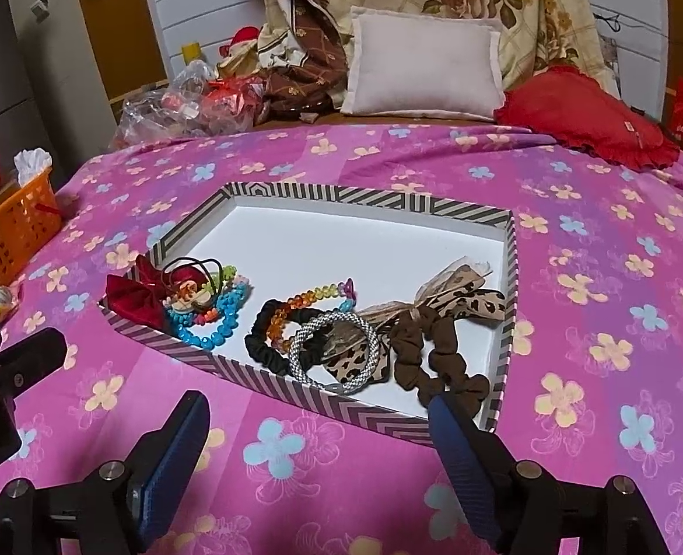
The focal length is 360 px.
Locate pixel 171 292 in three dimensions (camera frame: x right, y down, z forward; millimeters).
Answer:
(-150, 12, 293)

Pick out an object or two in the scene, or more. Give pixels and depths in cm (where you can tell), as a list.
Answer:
- red cushion [585,117]: 53.9 cm
- striped tray [505,297]

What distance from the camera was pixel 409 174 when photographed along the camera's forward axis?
1.537 ft

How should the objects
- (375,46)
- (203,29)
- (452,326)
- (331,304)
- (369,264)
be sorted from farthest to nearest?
(203,29) > (375,46) > (369,264) > (331,304) > (452,326)

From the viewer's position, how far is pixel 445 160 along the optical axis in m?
0.487

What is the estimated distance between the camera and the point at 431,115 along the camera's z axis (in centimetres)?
78.2

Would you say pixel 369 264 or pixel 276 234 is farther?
pixel 276 234

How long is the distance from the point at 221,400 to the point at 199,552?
109mm

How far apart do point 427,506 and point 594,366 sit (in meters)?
0.164

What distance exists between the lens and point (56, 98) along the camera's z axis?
3.777ft

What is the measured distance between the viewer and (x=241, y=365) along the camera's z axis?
0.683 feet

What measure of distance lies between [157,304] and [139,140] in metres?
0.722

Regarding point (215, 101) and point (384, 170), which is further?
point (215, 101)

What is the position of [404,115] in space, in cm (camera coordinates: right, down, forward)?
(15.6, -39.0, 79.8)

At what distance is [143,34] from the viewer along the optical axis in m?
0.952

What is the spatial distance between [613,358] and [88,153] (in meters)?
1.929

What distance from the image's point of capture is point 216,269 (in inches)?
13.67

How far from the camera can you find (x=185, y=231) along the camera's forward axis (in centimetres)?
36.7
